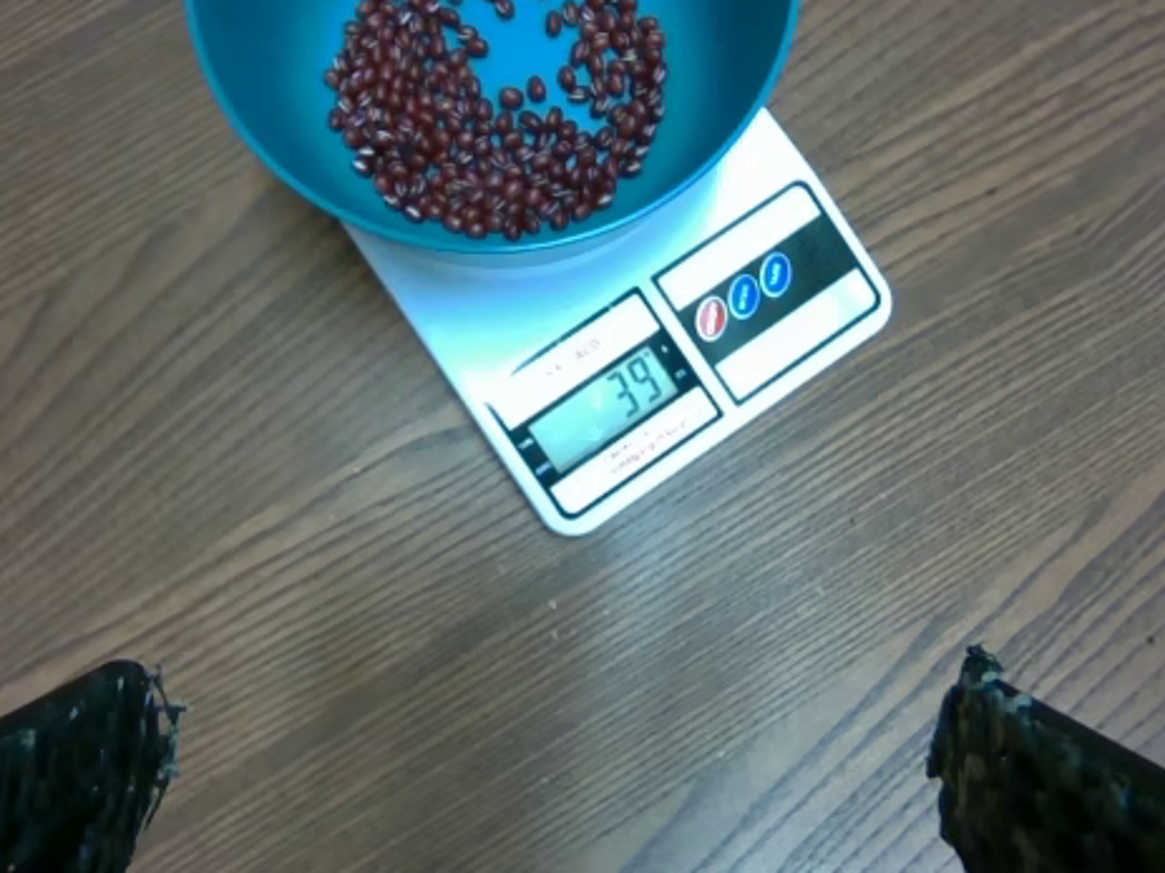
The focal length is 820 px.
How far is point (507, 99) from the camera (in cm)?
27.6
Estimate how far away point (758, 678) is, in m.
0.295
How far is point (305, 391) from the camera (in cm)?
30.6
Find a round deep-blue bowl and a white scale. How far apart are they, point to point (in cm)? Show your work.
Round deep-blue bowl: at (267, 13), depth ≈ 24.9 cm
White scale: at (620, 343), depth ≈ 28.9 cm
Difference in the image plane ≈ 14.8 cm
Depth difference = 28.9 − 24.9 = 4.0 cm
Straight-line distance = √(difference in the image plane² + depth difference²) = √(14.8² + 4.0²) = 15.3 cm
